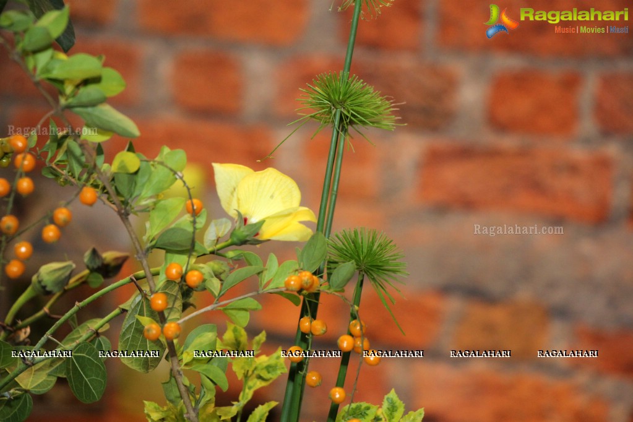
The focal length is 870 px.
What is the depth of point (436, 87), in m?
0.988
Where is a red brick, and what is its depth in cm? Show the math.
Location: (520, 179)
Edges: (422, 172), (611, 187)
Size in pixels = √((611 - 422)² + (187 - 172)²) = 190 px
Physical size ≈ 21.3 cm
Depth = focal length × physical size / size in pixels = 870 × 21.3 / 190 = 97.5 cm
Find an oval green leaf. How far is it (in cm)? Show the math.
Location: (86, 373)
Edges: (82, 343), (90, 402)
Size in pixels = √((90 - 82)² + (402 - 343)²) = 60 px
Physical size ≈ 3.4 cm
Depth = focal length × physical size / size in pixels = 870 × 3.4 / 60 = 49.3 cm
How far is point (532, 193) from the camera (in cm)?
98.0
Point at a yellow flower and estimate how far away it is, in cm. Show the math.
Location: (264, 200)
Edges: (213, 169), (310, 231)
Size in pixels = √((310 - 213)² + (231 - 169)²) = 115 px
Physical size ≈ 6.9 cm
Depth = focal length × physical size / size in pixels = 870 × 6.9 / 115 = 52.2 cm
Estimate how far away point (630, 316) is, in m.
0.979
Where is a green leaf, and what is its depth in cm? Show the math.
Location: (137, 336)
Edges: (136, 296), (142, 371)
Size in pixels = √((142 - 136)² + (371 - 296)²) = 75 px
Physical size ≈ 4.3 cm
Depth = focal length × physical size / size in pixels = 870 × 4.3 / 75 = 49.9 cm
